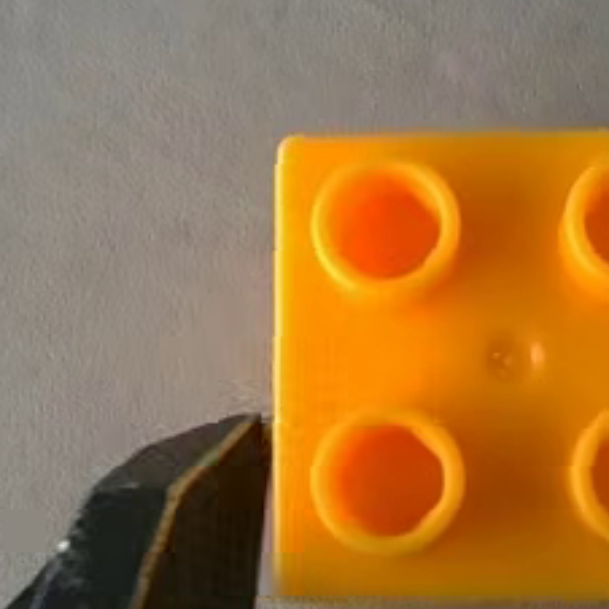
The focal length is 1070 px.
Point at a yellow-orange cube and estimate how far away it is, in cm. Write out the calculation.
Location: (516, 359)
Endpoints: (509, 132), (515, 600)
Span in the image = √((515 − 509)² + (600 − 132)²) = 468 px
Physical span ≈ 3.5 cm
Distance from the camera = focal length × physical span ÷ span in the image = 1070 × 3.5 ÷ 468 = 8.0 cm
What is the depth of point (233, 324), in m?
0.11
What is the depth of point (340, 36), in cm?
11.3
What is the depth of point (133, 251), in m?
0.11
